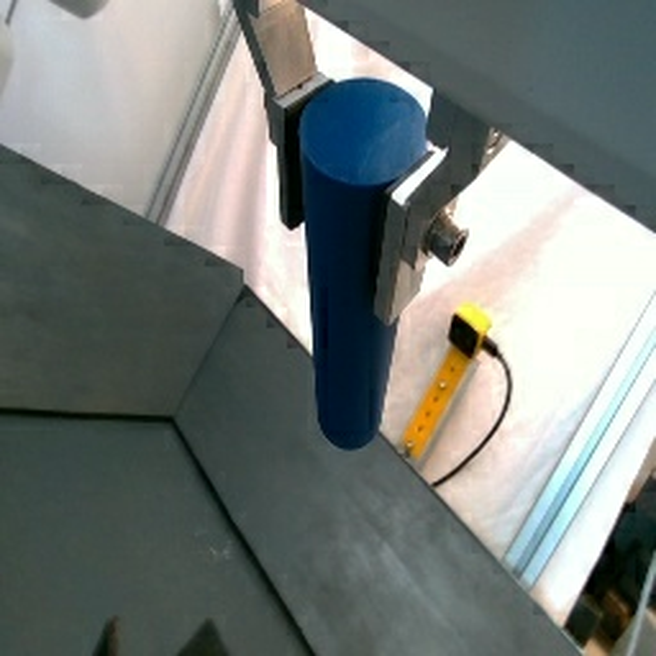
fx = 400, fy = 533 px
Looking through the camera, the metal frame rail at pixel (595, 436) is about 49.6cm away.
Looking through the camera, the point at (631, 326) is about 51.1cm away.
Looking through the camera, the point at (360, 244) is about 13.4cm away.
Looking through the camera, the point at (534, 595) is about 48.0cm away.
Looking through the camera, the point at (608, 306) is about 52.5cm away.
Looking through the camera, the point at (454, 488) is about 57.3cm away.
